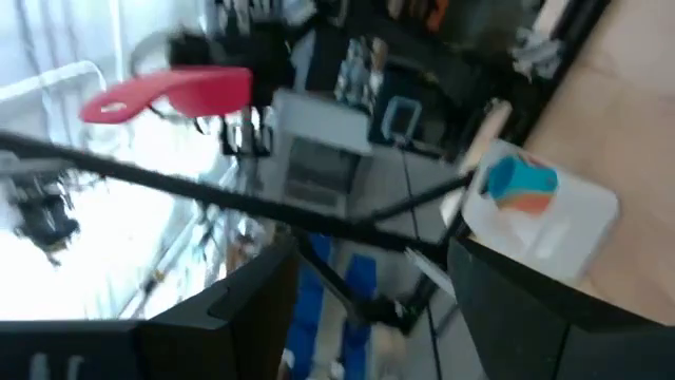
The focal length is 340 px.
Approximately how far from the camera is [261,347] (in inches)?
2.80

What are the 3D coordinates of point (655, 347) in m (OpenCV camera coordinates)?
(0.040, 0.020, 0.043)

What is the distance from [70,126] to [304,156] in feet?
10.626

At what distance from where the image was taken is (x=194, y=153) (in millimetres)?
4496

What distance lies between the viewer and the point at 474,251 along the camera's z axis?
0.298ft

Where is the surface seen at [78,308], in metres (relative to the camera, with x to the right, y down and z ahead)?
(-2.400, 1.072, 3.121)

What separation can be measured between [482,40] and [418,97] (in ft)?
2.598

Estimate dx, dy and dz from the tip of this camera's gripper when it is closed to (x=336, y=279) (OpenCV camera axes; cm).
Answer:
(-1.5, 20.0, 75.5)

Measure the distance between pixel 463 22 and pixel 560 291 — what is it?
321.8 centimetres

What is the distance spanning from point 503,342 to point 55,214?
9.999 feet

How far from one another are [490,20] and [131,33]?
299.0 cm

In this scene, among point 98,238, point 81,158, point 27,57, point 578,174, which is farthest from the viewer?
point 98,238

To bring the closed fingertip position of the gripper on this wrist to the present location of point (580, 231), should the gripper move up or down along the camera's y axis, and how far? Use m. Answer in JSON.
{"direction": "down", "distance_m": 0.027}

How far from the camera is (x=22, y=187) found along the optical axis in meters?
2.218

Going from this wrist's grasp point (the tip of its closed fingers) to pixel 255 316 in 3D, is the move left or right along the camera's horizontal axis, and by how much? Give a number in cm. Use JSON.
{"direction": "left", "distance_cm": 2.7}

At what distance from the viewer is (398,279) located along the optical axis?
356.4 cm

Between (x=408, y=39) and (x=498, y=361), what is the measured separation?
1.924 ft

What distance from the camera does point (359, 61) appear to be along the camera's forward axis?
2.594 metres

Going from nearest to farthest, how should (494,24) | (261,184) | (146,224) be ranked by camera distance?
(494,24), (146,224), (261,184)

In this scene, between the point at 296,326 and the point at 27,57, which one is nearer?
the point at 27,57

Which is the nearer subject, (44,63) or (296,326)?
(44,63)

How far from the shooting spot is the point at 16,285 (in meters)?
2.439

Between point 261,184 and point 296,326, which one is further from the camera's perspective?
point 261,184

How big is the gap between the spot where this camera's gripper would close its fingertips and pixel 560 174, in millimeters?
367

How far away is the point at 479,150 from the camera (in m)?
0.738

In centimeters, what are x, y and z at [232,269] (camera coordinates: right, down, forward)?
(-114.3, 83.2, 367.9)

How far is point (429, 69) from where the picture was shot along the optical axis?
57.2 centimetres
